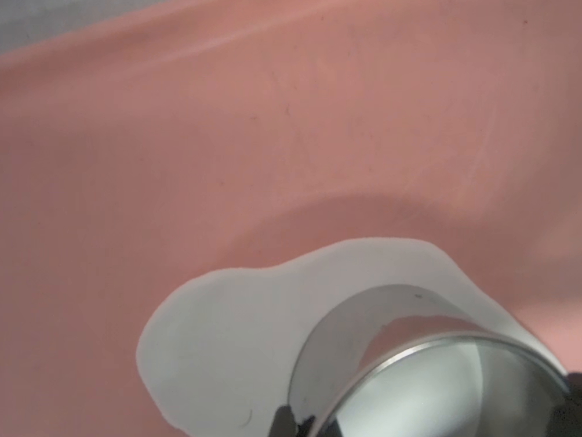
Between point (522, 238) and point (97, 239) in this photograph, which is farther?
point (522, 238)

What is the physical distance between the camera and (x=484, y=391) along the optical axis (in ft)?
0.403

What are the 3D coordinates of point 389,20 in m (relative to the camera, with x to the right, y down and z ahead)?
(0.031, -0.058, 0.118)

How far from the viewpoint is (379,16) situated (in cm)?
11.7

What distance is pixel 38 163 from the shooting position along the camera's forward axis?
0.103 meters

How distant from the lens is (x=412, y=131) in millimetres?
123

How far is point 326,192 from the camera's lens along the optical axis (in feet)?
0.393

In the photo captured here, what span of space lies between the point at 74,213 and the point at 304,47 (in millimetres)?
80

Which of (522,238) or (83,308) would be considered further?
(522,238)

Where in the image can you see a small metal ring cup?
(419, 394)

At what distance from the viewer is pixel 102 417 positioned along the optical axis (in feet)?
0.373

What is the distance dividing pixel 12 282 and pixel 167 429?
0.059 meters

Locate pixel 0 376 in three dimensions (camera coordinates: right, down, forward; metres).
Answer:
(-0.079, 0.040, 0.106)

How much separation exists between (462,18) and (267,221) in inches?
3.40

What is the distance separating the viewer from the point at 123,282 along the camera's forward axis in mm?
111

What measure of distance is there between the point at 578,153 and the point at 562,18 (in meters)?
0.043

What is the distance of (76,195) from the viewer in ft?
0.346
